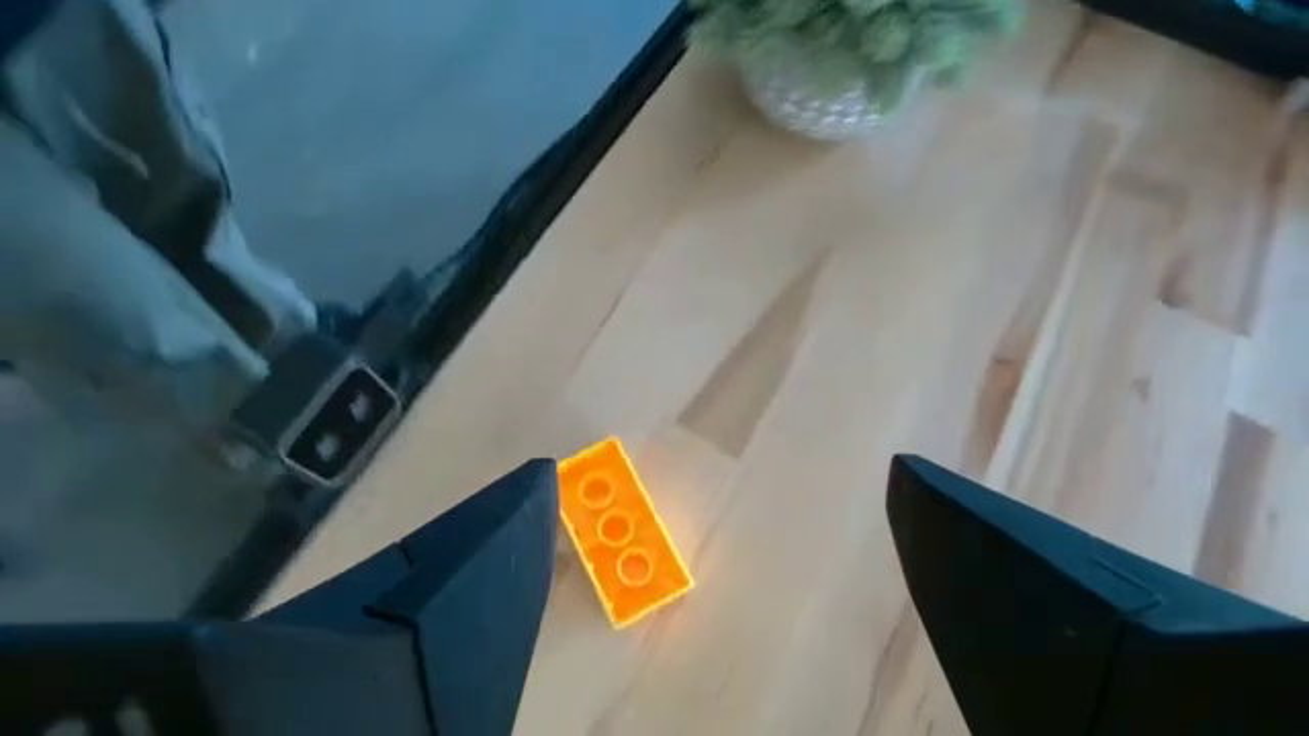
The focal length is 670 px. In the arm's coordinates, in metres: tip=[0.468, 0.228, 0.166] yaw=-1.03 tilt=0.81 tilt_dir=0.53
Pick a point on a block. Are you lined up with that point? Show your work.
Block: at (622, 532)
Where the gripper would land if lowered straight down: (688, 602)
Offset right in the image ≈ -0.025 m
Offset up in the image ≈ 0.022 m
Image right, in the arm's axes = (cos(yaw), sin(yaw)) = (cos(-1.03), sin(-1.03)) = (0.515, -0.857)
Image up, in the arm's axes = (-sin(yaw), cos(yaw)) = (0.857, 0.515)
Move = offset right × image right + offset up × image up = -0.025 × (0.515, -0.857) + 0.022 × (0.857, 0.515) = (0.006, 0.033) m
Target = tip + move = (0.468, 0.228) + (0.006, 0.033) = (0.474, 0.261) m
Distance to move = √(0.006² + 0.033²) = 0.034 m
Lined up (within 0.02 m)? 0.034 ≥ 0.02, so no
